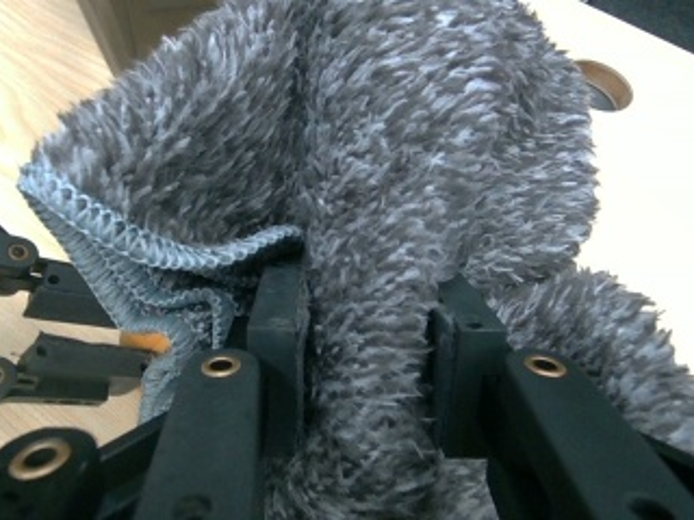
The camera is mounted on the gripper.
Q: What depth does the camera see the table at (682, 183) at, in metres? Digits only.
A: 0.302
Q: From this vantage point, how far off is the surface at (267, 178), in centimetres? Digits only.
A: 8.9
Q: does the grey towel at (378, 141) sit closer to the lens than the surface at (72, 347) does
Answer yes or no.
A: Yes.
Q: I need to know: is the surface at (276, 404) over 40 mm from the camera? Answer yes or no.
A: Yes.
